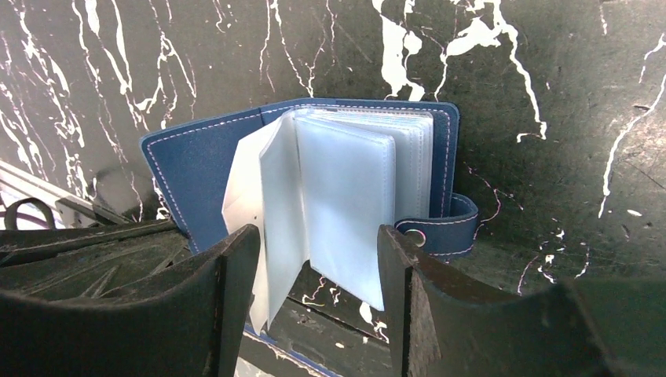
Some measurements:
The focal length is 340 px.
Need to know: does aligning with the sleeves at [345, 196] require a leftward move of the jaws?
nope
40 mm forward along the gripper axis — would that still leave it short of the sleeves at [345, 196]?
nope
